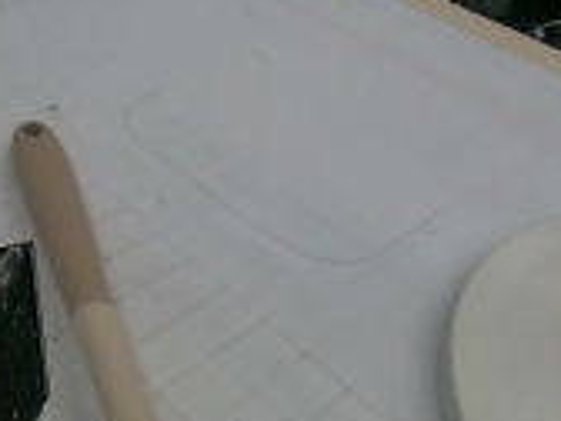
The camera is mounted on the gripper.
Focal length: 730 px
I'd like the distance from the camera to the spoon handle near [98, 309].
~232mm
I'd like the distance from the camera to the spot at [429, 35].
~448mm
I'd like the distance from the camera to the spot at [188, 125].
~342mm
